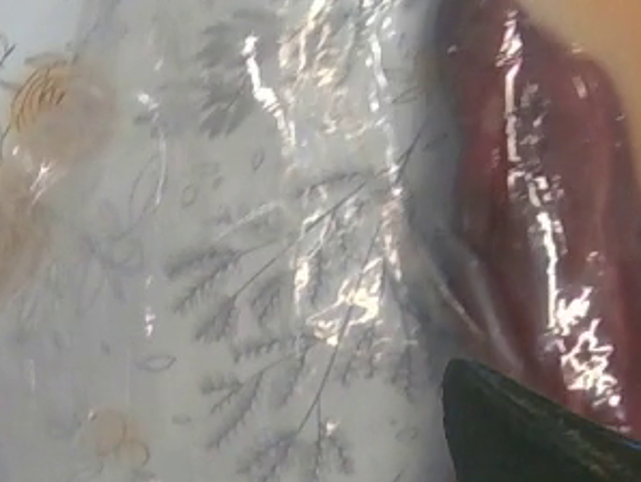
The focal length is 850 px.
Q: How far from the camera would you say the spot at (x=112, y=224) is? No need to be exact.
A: 23 cm
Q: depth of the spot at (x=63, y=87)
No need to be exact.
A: 22 cm
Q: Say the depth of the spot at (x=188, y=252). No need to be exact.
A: 23 cm
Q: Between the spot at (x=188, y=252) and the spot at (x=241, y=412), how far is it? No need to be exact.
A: 5 cm
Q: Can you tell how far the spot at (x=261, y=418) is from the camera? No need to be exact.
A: 24 cm
